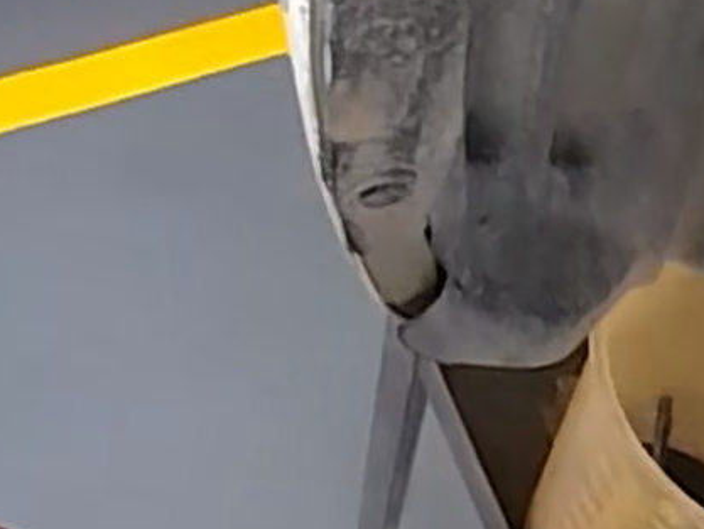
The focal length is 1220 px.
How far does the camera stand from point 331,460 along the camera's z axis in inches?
86.85

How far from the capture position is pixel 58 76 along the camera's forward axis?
199.0 cm

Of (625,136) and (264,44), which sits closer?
(625,136)

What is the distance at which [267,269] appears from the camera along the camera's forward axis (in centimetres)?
216.0

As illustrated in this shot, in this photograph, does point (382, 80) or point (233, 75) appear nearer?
point (382, 80)

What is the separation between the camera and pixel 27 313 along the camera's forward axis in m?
2.16

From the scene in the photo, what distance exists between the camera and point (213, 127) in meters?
2.06

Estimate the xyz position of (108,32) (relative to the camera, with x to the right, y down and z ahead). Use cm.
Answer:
(-44.5, -42.5, 229.0)

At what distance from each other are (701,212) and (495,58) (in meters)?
0.14

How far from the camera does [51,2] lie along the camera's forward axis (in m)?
2.27

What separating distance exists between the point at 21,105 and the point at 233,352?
1.832 feet

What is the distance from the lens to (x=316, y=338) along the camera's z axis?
2182 mm

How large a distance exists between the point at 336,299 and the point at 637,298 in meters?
1.49

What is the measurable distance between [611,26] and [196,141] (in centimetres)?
174.9

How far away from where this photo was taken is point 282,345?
2.18 m

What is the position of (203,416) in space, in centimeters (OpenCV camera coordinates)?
(-26.3, 27.1, 218.7)

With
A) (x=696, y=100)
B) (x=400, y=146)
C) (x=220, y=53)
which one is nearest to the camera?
(x=400, y=146)

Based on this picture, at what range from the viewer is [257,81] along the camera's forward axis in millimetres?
2014

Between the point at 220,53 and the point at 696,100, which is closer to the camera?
the point at 696,100

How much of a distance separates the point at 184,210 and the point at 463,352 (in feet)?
5.72

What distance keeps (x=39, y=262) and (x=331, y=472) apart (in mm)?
629

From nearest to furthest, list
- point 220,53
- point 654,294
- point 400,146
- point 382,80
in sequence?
point 382,80, point 400,146, point 654,294, point 220,53

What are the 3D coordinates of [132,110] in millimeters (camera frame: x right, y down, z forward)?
(-364, -255, 2067)
